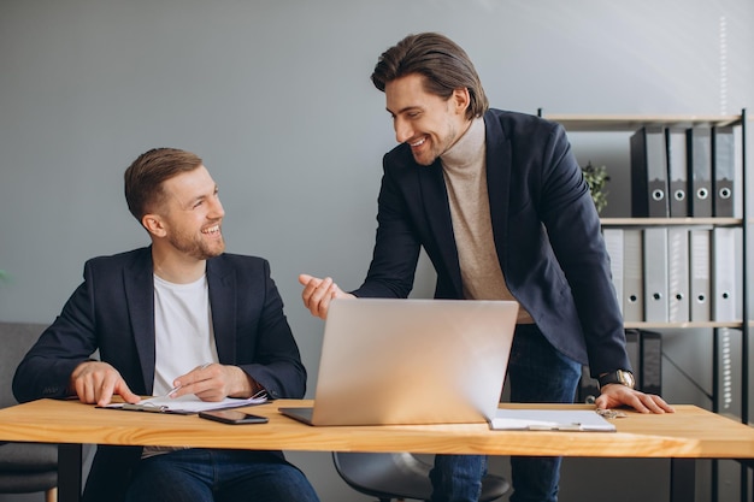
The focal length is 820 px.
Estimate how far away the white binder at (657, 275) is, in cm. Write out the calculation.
Edges: (655, 228), (655, 323)
True size: about 32.5 cm
Size in the image = 323 - 228 = 95 px
Distance = focal length * true size / size in the image = 820 * 32.5 / 95 = 280.5 cm
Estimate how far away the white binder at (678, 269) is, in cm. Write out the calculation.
Edges: (678, 227), (679, 323)
True size: about 33.0 cm
Size in the image = sqrt((679 - 678)^2 + (323 - 227)^2) = 96 px
Distance = focal length * true size / size in the image = 820 * 33.0 / 96 = 281.9 cm
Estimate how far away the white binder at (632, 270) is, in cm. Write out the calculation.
Edges: (633, 229), (633, 322)
True size: about 32.1 cm
Size in the image = 322 - 229 = 93 px
Distance = focal length * true size / size in the image = 820 * 32.1 / 93 = 283.0 cm
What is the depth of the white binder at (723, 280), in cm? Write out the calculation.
Edges: (723, 228), (724, 322)
True size: about 32.5 cm
Size in the image = sqrt((724 - 723)^2 + (322 - 228)^2) = 94 px
Distance = focal length * true size / size in the image = 820 * 32.5 / 94 = 283.5 cm
